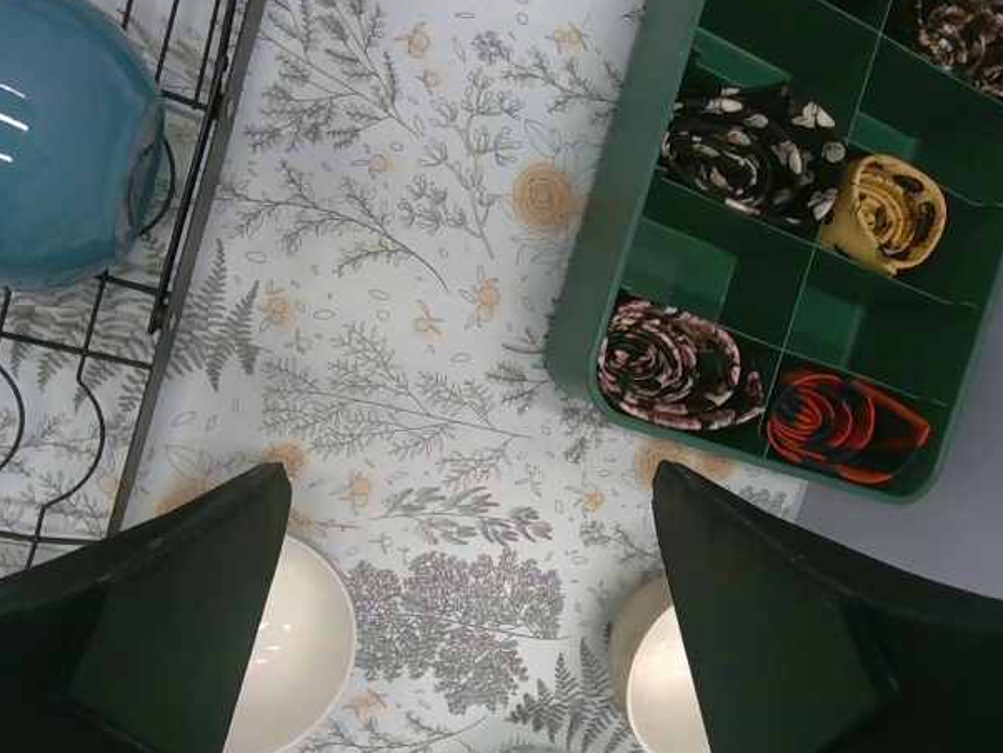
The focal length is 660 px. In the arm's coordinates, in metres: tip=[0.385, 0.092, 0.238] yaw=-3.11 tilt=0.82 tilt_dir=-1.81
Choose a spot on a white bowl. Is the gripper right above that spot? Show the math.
White bowl: at (302, 658)
Spot straight below the gripper: (363, 392)
Error right in the image ~ -0.037 m
Error up in the image ~ -0.134 m
Image right, in the arm's axes = (cos(yaw), sin(yaw)) = (cos(-3.11), sin(-3.11)) = (-1.000, -0.032)
Image up, in the arm's axes = (-sin(yaw), cos(yaw)) = (0.032, -1.000)
Move = error right * image right + error up * image up = -0.037 * (-1.000, -0.032) + (-0.134) * (0.032, -1.000) = (0.033, 0.135) m
Goal = tip + move = (0.385, 0.092) + (0.033, 0.135) = (0.418, 0.227) m
Length of the move = sqrt(0.033**2 + 0.135**2) = 0.139 m
Lined up (within 0.02 m)? 0.139 >= 0.02, so no
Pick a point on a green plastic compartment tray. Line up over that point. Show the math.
Green plastic compartment tray: at (658, 242)
Spot straight below the gripper: (363, 392)
Error right in the image ~ 0.179 m
Error up in the image ~ 0.087 m
Image right, in the arm's axes = (cos(yaw), sin(yaw)) = (cos(-3.11), sin(-3.11)) = (-1.000, -0.032)
Image up, in the arm's axes = (-sin(yaw), cos(yaw)) = (0.032, -1.000)
Move = error right * image right + error up * image up = 0.179 * (-1.000, -0.032) + 0.087 * (0.032, -1.000) = (-0.176, -0.093) m
Goal = tip + move = (0.385, 0.092) + (-0.176, -0.093) = (0.209, -0.001) m
Length of the move = sqrt((-0.176)**2 + (-0.093)**2) = 0.199 m
Lined up already (within 0.02 m)? 0.199 >= 0.02, so no
